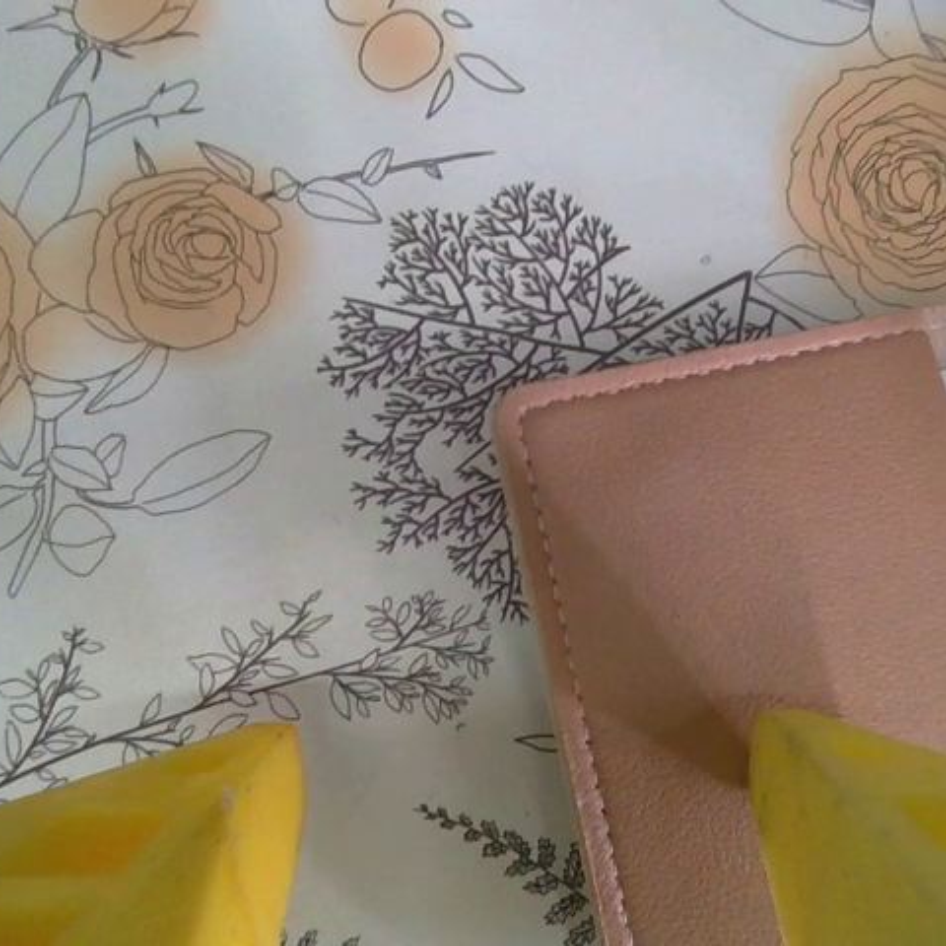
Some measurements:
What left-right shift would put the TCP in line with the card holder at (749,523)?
0.028 meters right.
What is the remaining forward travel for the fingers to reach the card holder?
0.015 meters.
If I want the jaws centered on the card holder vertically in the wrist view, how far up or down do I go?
0.024 meters up.
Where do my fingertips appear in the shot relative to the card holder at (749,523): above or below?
Below.
